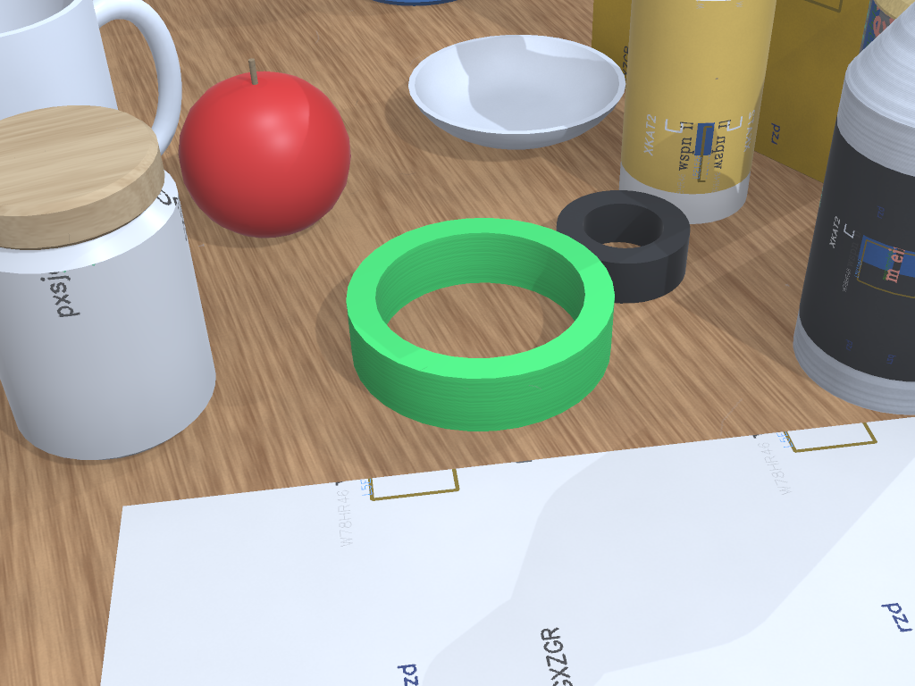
**Ranking the spot at 551,376 and the bowl near 516,90 by distance from the camera, which comes out farther?**
bowl near 516,90

**Straight-line distance, the bowl near 516,90 to the jar near 96,287, in centimeters?**
29.8

**Give me the depth of the jar near 96,287. Use centimeters.**
34.7

**Is the spot at 374,530 less than 16 centimeters from the camera?**
no

**Distance of the spot at 551,376 relative to the spot at 386,530, in centimeters?**
7.7

**What distance is the spot at 0,394 from the camera at, in centimeters?**
42.4

